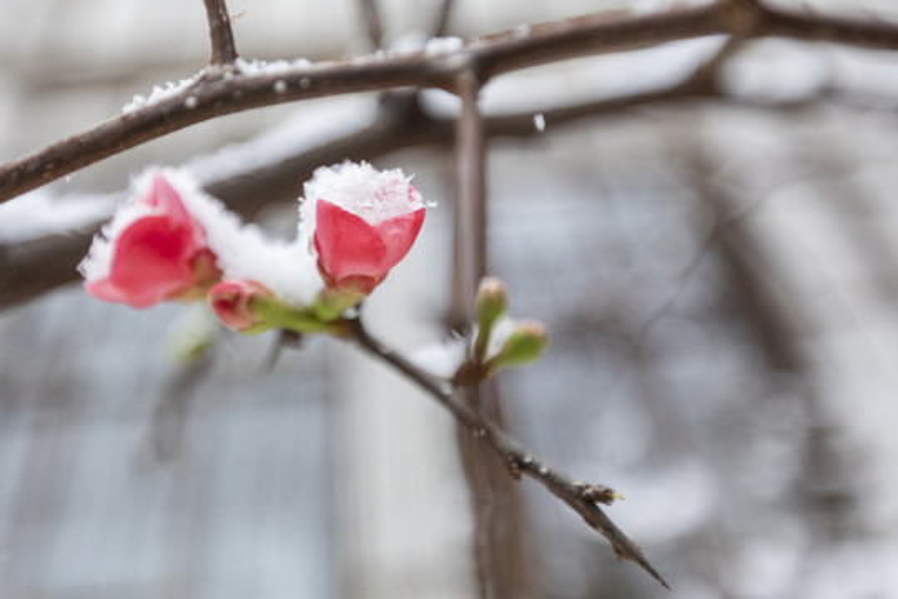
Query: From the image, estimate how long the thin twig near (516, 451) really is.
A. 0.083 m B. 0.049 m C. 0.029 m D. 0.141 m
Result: B
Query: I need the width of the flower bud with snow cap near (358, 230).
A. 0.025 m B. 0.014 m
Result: B
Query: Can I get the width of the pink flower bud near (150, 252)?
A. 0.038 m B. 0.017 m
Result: B
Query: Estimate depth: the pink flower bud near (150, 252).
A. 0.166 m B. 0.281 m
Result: A
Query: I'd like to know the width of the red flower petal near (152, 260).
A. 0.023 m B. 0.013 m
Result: B
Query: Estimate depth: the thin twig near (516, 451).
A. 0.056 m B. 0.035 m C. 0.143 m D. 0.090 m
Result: C
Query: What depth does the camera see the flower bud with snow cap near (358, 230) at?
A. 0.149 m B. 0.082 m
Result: A
